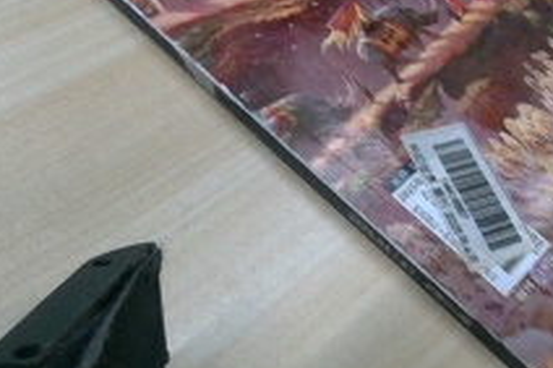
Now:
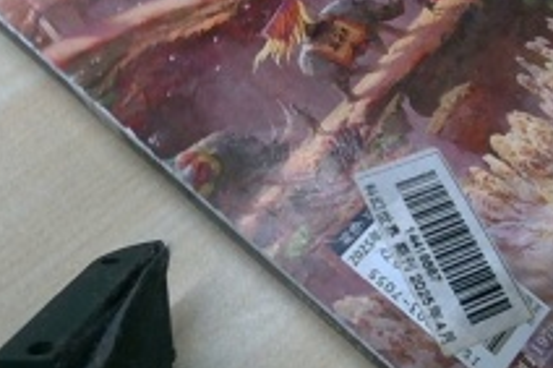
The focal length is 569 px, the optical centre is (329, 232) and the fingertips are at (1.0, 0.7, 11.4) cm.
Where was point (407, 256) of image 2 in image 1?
[442, 198]
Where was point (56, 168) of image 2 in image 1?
[158, 112]
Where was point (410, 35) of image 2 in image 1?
[443, 39]
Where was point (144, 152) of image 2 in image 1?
[235, 104]
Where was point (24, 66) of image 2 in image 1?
[129, 31]
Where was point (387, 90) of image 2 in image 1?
[425, 77]
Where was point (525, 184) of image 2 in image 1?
[530, 156]
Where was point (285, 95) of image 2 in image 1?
[347, 72]
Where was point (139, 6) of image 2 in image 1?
out of view
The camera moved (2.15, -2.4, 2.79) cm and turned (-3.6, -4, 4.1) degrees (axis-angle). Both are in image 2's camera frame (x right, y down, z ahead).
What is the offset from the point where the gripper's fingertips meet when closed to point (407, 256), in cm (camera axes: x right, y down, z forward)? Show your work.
Same point in image 1: (442, 198)
Lens distortion: small
Without the rotation = (442, 198) rotated by (3.6, 4, -4.1) degrees = (481, 151)
Disparity in y = 151 - 256 = -105 px
Pixels from centre = 151 - 232 = -81 px
Depth = (focal length × move down - pixels from centre × move ahead) / disparity = (569 × (-2.4) - (-81) × 2.79) / (-105) = (-1365.6 - (-225.99)) / (-105) = -1139.61 / (-105) = 10.9 cm
Right of the camera = (x - centre x) × depth / focal length = (407 - 329) × 10.9 / 569 = 1.5 cm
Down from the camera = (y - centre y) × depth / focal length = (256 - 232) × 10.9 / 569 = 0.5 cm
Offset = (right, down, depth) - fingertips = (1.5, 0.5, 10.9) - (1.0, 0.7, 11.4) = (0.5, -0.2, -0.5) cm
Between the fingers? yes
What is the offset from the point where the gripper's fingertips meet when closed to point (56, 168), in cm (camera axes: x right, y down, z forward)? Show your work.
Same point in image 1: (158, 112)
Lens distortion: small
Without the rotation = (158, 112) rotated by (3.6, 4, -4.1) degrees = (189, 88)
Disparity in x = 189 - 56 = 133 px
Pixels from centre = 189 - 329 = -140 px
Depth = (focal length × move right - pixels from centre × move ahead) / disparity = (569 × 2.15 - (-140) × 2.79) / 133 = (1223.35 - (-390.6)) / 133 = 1613.95 / 133 = 12.1 cm
Right of the camera = (x - centre x) × depth / focal length = (56 - 329) × 12.1 / 569 = -5.8 cm
Down from the camera = (y - centre y) × depth / focal length = (168 - 232) × 12.1 / 569 = -1.4 cm
Offset = (right, down, depth) - fingertips = (-5.8, -1.4, 12.1) - (1.0, 0.7, 11.4) = (-6.8, -2.1, 0.7) cm
Between the fingers? no
